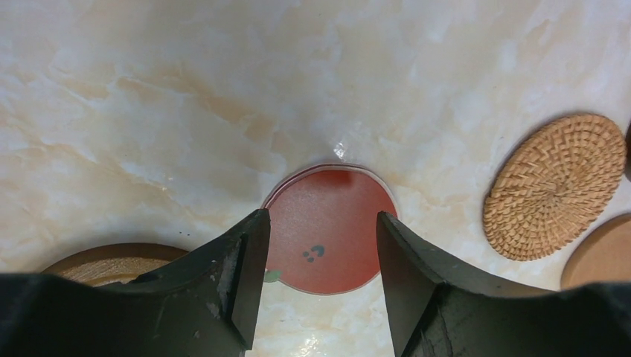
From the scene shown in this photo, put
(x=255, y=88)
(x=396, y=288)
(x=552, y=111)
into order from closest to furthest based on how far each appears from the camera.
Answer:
(x=396, y=288) < (x=255, y=88) < (x=552, y=111)

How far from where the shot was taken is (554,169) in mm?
201

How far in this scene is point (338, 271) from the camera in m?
0.191

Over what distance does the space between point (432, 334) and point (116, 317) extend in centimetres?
6.3

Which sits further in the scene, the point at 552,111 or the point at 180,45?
the point at 552,111

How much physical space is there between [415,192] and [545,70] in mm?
97

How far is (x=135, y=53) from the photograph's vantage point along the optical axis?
120mm

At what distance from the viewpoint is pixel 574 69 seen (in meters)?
0.180

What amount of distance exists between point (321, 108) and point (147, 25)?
7.6 cm

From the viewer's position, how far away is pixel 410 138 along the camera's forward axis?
0.169 metres

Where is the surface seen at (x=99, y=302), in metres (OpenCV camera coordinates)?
(-0.028, 0.016, 0.041)

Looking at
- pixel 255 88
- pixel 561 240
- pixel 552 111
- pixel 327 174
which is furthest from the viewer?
pixel 561 240

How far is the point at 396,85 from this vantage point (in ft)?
0.508

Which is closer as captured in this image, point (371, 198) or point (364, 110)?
point (364, 110)

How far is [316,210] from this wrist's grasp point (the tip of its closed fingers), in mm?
20

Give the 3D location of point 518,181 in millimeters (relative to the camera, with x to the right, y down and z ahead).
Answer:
(123, 2, 198)

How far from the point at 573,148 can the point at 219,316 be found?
223 mm

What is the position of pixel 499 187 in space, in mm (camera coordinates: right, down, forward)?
(110, 5, 196)

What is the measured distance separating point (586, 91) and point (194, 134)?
22.2 cm

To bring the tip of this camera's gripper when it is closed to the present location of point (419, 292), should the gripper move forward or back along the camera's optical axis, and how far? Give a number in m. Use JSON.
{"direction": "back", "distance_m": 0.067}

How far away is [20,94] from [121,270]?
8.0 cm

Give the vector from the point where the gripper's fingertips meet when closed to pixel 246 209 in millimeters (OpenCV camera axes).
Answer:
(-37, -4, 11)

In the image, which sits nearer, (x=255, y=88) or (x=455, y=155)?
(x=255, y=88)

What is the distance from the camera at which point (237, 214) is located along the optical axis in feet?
0.526

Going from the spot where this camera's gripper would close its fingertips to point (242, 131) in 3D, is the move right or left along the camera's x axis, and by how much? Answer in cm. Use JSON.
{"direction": "left", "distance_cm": 3.5}

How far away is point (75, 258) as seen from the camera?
143 millimetres

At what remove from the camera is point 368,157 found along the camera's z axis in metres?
0.167
